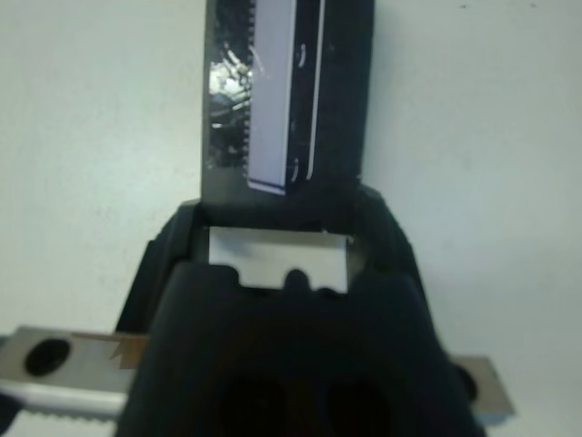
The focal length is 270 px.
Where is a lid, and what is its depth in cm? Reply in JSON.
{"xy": [283, 92], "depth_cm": 9.3}
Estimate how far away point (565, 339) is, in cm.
10.8
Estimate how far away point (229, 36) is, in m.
0.10
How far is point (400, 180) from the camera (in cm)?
11.5
